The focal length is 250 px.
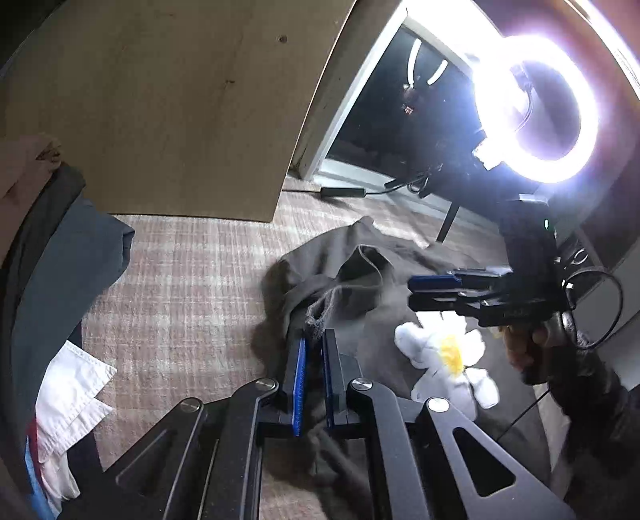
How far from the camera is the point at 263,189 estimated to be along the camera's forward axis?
0.24 meters

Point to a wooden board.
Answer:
(160, 100)

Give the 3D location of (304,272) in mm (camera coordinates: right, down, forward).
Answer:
(-13, 2, 230)

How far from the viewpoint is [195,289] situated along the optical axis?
199mm

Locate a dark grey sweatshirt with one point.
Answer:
[360,272]

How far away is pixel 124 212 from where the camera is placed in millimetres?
205

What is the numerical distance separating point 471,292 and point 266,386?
0.17 m

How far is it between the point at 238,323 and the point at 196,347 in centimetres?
4.3

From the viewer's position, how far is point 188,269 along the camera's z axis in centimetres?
20.6

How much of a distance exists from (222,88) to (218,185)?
100 mm

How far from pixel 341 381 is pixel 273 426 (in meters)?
0.03

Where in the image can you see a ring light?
[536,108]

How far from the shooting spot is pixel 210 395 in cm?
15.6

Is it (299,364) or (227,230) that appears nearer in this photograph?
(299,364)

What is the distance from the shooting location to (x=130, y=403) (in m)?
0.12

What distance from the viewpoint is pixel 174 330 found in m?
0.17

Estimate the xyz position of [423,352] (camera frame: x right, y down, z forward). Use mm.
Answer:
(97, 76, 205)

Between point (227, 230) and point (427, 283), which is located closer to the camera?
point (427, 283)

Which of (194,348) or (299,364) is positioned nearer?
(299,364)

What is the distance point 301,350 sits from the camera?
0.10 m
